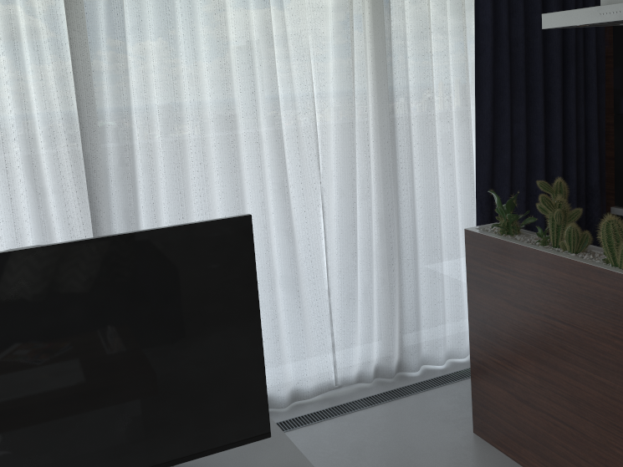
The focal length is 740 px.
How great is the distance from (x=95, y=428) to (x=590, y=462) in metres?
1.75

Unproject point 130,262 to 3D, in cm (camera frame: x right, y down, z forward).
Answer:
(-50, 8, 207)

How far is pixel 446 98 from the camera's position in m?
3.92

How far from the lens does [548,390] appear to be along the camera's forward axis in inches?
113

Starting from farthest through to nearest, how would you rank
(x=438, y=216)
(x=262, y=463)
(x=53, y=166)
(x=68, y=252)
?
1. (x=438, y=216)
2. (x=53, y=166)
3. (x=262, y=463)
4. (x=68, y=252)

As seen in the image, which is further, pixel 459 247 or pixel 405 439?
pixel 459 247

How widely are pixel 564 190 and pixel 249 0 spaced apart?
169cm

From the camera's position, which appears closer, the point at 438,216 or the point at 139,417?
the point at 139,417

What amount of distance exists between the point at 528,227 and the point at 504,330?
136cm

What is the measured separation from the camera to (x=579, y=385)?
8.88 ft

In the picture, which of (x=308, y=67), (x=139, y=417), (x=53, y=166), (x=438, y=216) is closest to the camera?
(x=139, y=417)

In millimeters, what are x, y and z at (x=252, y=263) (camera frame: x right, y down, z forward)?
(-175, 88, 2214)

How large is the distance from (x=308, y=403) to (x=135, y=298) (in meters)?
1.99

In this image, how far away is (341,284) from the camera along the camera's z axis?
3883 millimetres

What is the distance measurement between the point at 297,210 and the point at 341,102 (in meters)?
0.59

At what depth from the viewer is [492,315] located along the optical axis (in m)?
3.14

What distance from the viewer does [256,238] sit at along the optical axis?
3.66 meters

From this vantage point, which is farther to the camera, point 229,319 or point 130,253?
point 229,319

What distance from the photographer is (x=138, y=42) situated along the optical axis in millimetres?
3248

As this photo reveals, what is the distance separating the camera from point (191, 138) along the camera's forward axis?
3.45m

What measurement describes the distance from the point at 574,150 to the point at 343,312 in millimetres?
1665

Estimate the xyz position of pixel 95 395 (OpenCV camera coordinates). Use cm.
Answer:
(-59, 44, 210)

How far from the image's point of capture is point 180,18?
3332 millimetres
